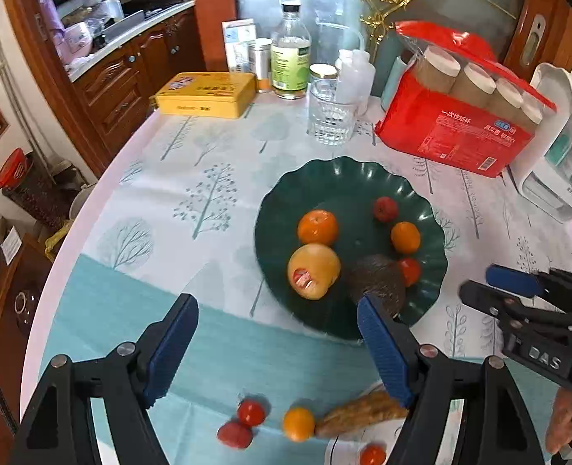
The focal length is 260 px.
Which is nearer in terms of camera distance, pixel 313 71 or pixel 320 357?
pixel 320 357

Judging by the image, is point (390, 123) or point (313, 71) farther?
point (313, 71)

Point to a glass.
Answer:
(330, 116)

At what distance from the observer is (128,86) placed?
3.433 ft

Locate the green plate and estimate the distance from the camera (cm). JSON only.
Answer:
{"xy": [272, 216], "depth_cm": 30.7}

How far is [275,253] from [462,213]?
1.013 ft

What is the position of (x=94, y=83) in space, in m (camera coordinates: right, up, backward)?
(-0.897, 0.709, -0.805)

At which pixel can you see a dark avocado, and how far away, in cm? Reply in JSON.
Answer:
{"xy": [378, 281], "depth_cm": 22.9}

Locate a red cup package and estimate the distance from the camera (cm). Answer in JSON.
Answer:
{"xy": [460, 133], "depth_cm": 31.4}

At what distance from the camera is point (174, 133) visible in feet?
1.35

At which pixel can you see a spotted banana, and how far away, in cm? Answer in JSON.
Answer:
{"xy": [360, 412], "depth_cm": 19.4}

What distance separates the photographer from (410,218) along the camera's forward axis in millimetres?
320

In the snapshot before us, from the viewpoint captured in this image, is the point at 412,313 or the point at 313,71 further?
the point at 313,71

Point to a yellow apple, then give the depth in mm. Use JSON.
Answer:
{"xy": [313, 271], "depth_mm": 241}

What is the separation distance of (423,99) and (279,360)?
0.38m

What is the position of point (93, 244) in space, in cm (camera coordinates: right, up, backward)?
(-28.4, -1.8, -30.1)

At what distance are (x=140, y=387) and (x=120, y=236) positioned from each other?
12.53 inches

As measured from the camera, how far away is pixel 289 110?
0.45 metres

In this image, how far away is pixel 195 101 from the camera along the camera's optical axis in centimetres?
40.6

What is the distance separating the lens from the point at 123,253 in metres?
0.30

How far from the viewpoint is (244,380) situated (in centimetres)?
23.3

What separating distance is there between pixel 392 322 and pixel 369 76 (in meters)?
0.43

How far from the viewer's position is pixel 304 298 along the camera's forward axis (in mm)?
264
